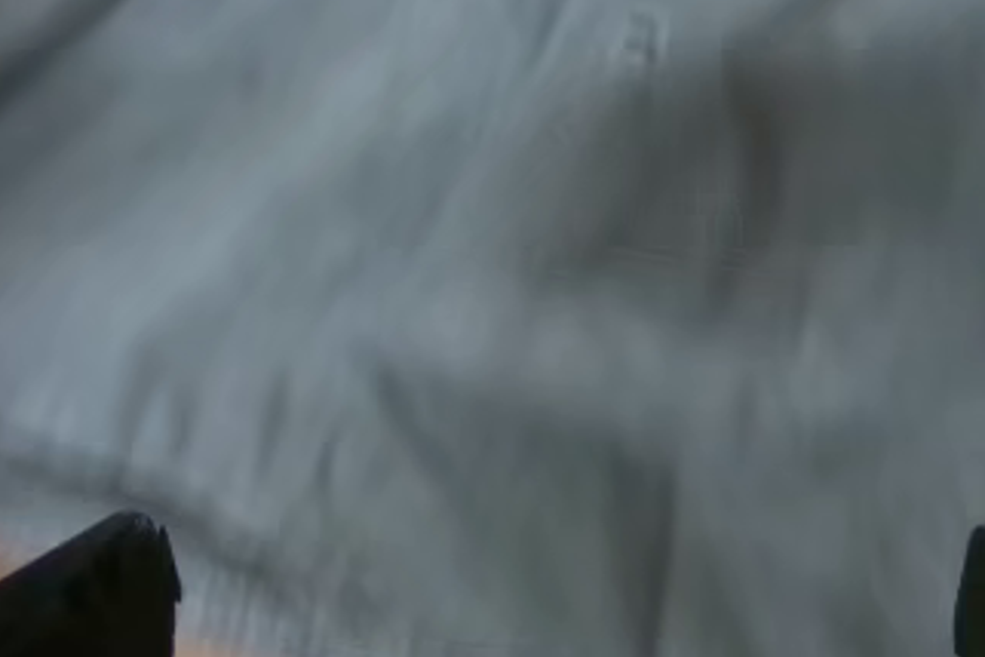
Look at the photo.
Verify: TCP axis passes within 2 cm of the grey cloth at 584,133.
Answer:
Yes
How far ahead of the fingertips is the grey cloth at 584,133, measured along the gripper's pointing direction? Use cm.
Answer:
10.3
